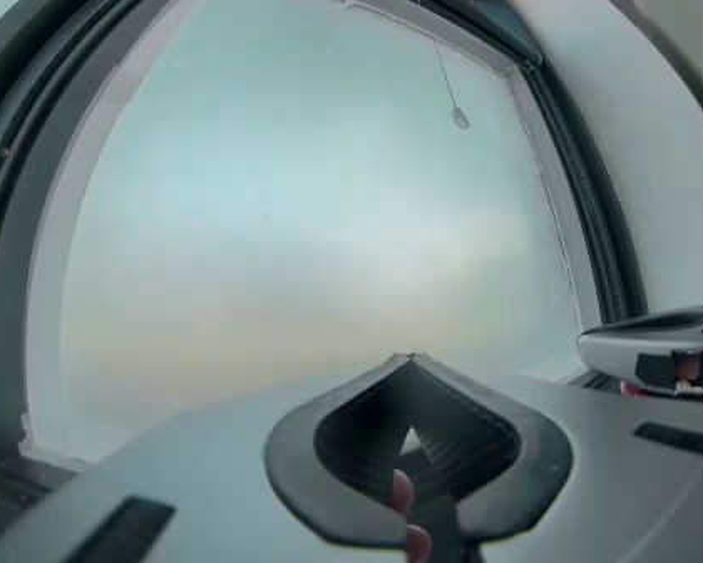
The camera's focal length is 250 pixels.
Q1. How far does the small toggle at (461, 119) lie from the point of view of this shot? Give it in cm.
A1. 36.5

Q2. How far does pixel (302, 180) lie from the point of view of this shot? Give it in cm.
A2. 25.9

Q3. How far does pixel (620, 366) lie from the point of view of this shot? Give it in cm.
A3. 9.0

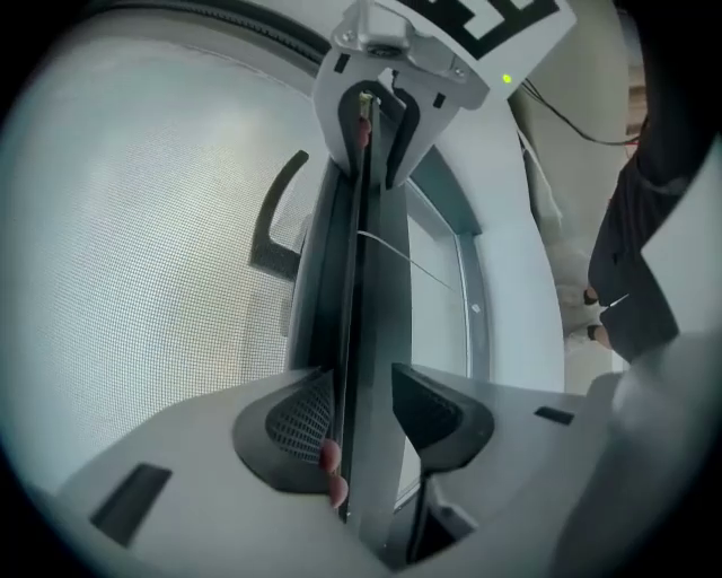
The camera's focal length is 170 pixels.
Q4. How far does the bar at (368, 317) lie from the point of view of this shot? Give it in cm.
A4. 11.4

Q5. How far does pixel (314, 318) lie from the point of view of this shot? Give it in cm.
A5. 10.0

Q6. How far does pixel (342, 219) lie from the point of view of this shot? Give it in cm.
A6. 12.4

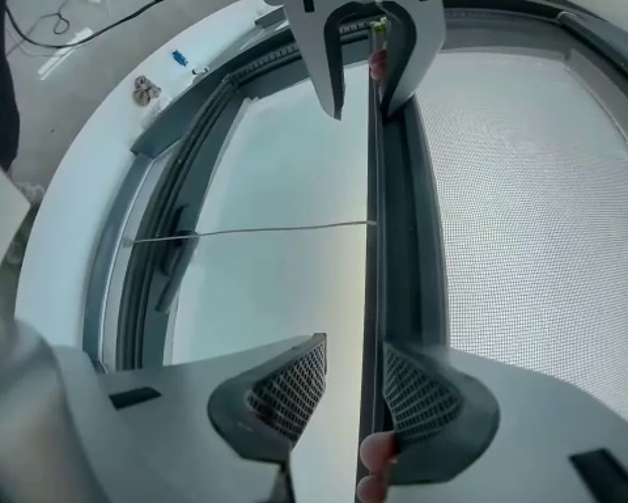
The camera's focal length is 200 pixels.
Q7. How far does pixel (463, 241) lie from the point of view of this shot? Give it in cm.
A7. 14.9

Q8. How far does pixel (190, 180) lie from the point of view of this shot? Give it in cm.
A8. 33.7

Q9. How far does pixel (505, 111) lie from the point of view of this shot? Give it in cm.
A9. 14.8

